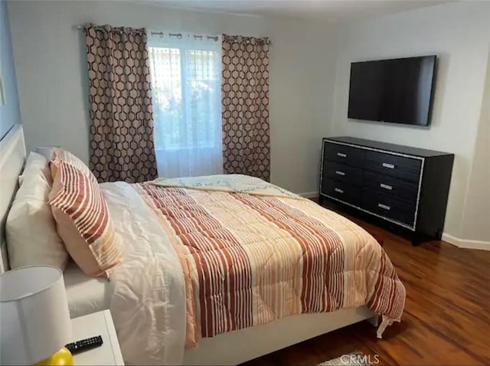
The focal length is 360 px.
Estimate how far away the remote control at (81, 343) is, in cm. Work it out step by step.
Edge pixels: (68, 349), (102, 340)
Real size across the line of sight ≈ 12.0 cm
Size in the image = √((102 - 68)² + (349 - 340)²) = 35 px
Depth = focal length · real size / size in the image = 360 · 12.0 / 35 = 123.4 cm
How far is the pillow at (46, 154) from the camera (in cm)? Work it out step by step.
Edge pixels: (35, 150), (53, 150)
Real size across the line of sight ≈ 13.3 cm
Size in the image = 53 - 35 = 18 px
Depth = focal length · real size / size in the image = 360 · 13.3 / 18 = 266.0 cm
